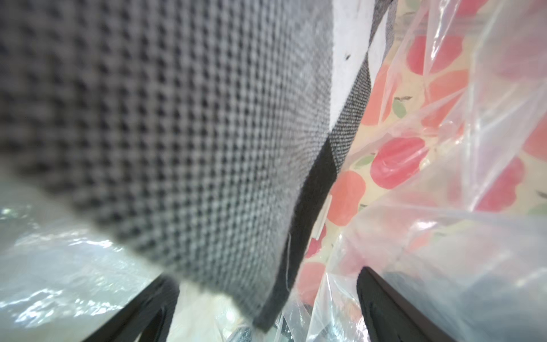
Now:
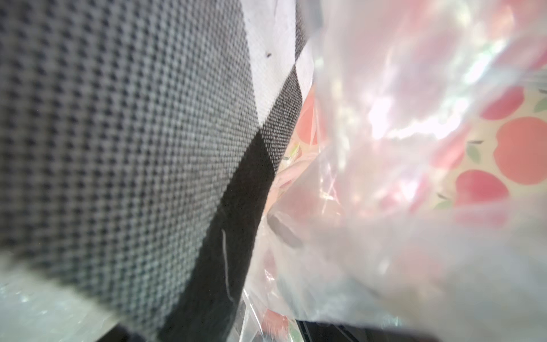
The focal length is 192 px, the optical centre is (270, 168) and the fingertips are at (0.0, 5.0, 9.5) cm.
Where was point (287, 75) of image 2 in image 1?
[360, 68]
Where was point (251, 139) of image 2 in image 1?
[321, 146]
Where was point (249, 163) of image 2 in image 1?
[317, 169]
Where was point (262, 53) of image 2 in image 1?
[342, 58]
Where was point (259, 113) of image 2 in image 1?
[331, 119]
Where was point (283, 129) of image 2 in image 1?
[350, 128]
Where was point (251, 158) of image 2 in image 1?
[319, 164]
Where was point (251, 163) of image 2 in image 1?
[318, 169]
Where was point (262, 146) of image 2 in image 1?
[329, 150]
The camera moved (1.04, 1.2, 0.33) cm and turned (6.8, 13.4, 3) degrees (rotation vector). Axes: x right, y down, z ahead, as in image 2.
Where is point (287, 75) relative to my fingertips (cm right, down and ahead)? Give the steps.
In image 1: (360, 68)
Lens distortion: small
With the camera's turn undone = (360, 68) rotated by (-6.8, -13.4, -3) degrees = (303, 98)
Shift in y = 98 - 75 = 23 px
Pixels from centre = 98 - 168 = -70 px
Depth = (focal length * move down - pixels from centre * move ahead) / shift = (192 * 1.2 - (-70) * 0.33) / 23 = (230.4 - (-23.1)) / 23 = 253.5 / 23 = 11.0 cm
Right of the camera ≈ 1.0 cm
Down from the camera ≈ -5.0 cm
From the fingertips = (right, down, depth) - fingertips = (1.0, -5.0, 11.0) - (0.0, 5.0, 9.5) = (1.0, -10.0, 1.5) cm
Between the fingers? no
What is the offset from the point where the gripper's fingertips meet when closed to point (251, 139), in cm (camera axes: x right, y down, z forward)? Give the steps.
In image 1: (321, 146)
Lens distortion: small
With the camera's turn undone = (321, 146) rotated by (-6.8, -13.4, -3) degrees = (274, 168)
Shift in y = 168 - 139 = 29 px
Pixels from centre = 168 - 168 = 0 px
Depth = (focal length * move down - pixels from centre * move ahead) / shift = (192 * 1.2 - 0 * 0.33) / 29 = (230.4 - 0) / 29 = 230.4 / 29 = 7.9 cm
Right of the camera = (x - centre x) * depth / focal length = (251 - 270) * 7.9 / 192 = -0.8 cm
Down from the camera = (y - centre y) * depth / focal length = (139 - 168) * 7.9 / 192 = -1.2 cm
From the fingertips = (right, down, depth) - fingertips = (-0.8, -1.2, 7.9) - (0.0, 5.0, 9.5) = (-0.8, -6.2, -1.6) cm
Between the fingers? no
